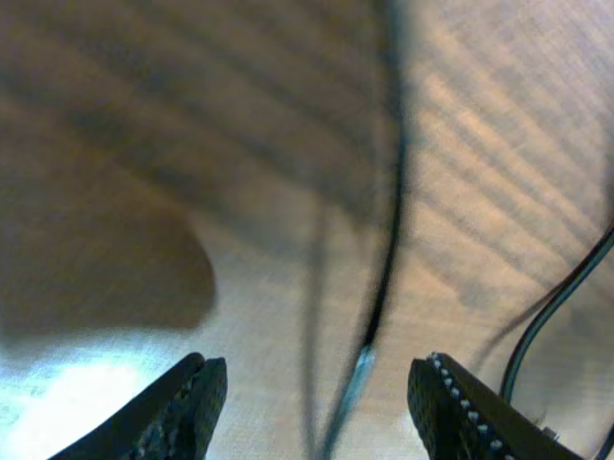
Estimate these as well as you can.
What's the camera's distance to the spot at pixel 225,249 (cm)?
10.6 cm
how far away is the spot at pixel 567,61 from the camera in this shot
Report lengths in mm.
145 mm
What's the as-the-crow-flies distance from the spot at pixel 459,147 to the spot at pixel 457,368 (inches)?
3.0 in
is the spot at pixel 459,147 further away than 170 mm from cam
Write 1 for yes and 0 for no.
0
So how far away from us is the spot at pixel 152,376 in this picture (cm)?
10.6 cm
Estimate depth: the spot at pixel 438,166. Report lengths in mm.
130 mm
